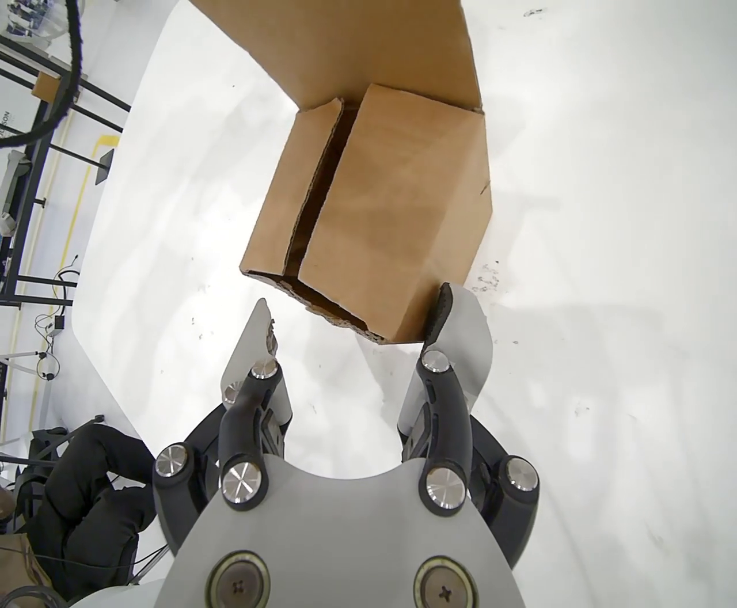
The camera is separated from pixel (481, 466) by 7.0 centimeters.
Measured from the camera, pixel (534, 128) sits behind pixel (299, 491) by 8.7 centimeters.
Relative to the camera, pixel (579, 101) sits at a depth of 13.4 centimeters.
Pixel (173, 102) sits 36.8 centimeters from the camera.
